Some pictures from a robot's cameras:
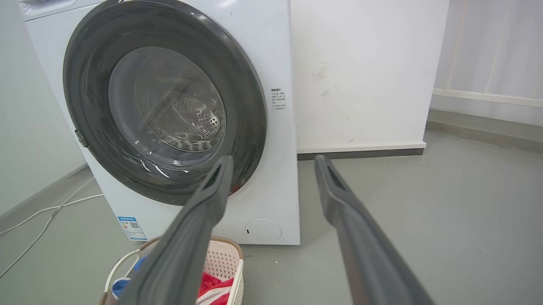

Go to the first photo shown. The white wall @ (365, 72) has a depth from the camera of 96.0 centimetres.
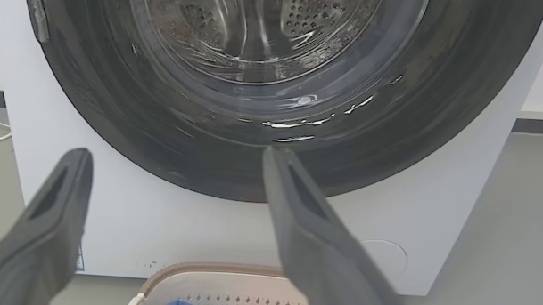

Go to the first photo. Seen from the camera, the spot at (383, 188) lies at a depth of 91.2 centimetres.
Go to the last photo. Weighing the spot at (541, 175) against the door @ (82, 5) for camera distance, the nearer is the door @ (82, 5).
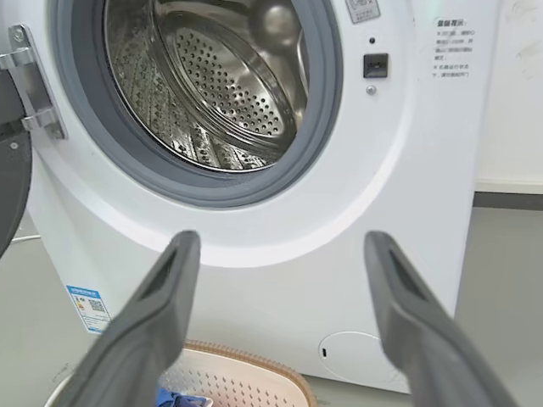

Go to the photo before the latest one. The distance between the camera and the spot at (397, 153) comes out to 51.8 centimetres.
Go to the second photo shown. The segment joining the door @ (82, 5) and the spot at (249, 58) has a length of 21.0 centimetres.
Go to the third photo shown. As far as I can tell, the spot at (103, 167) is 57.0 centimetres from the camera.
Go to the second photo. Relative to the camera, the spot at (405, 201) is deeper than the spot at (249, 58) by 8.6 centimetres.
